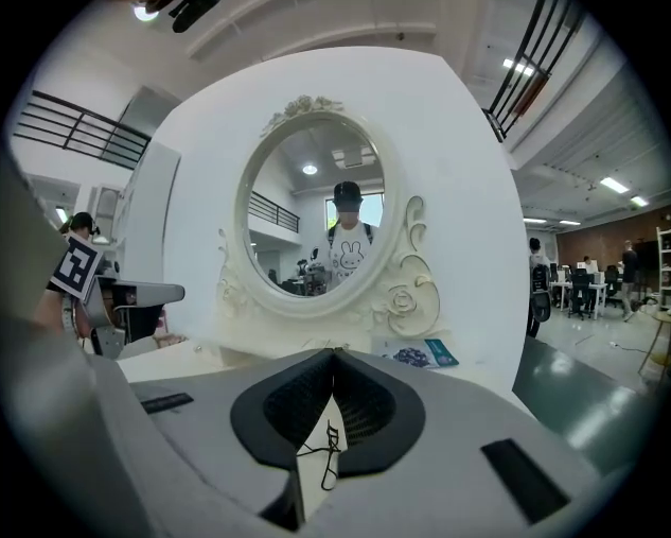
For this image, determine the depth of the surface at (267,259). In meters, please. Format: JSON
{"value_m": 0.461}
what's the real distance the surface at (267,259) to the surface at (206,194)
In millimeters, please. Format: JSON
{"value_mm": 444}
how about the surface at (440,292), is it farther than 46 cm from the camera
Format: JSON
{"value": false}
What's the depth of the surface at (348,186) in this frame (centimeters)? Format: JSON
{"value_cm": 40.6}
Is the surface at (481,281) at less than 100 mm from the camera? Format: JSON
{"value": false}
